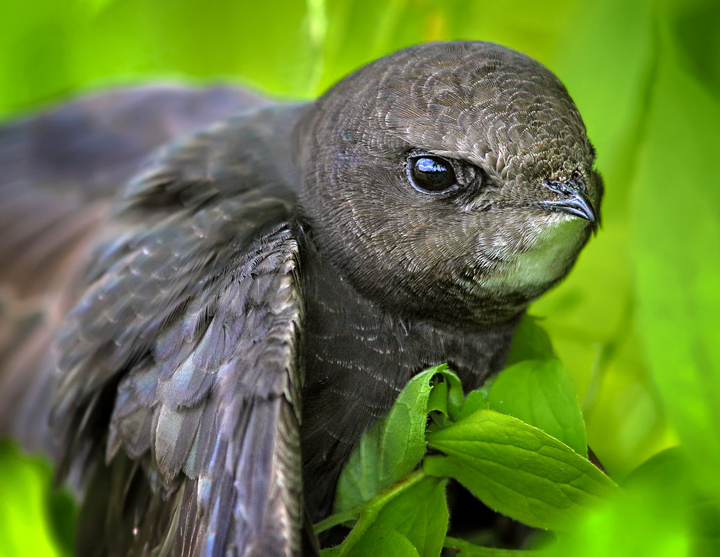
In this image, the depth of the spot at (538, 237) is roughly 164 millimeters.
The nearer to the camera, of the green leaf at (517, 470) and the spot at (399, 69), is the green leaf at (517, 470).
As the crow flies, the green leaf at (517, 470) to the spot at (672, 179) is 39 millimeters.
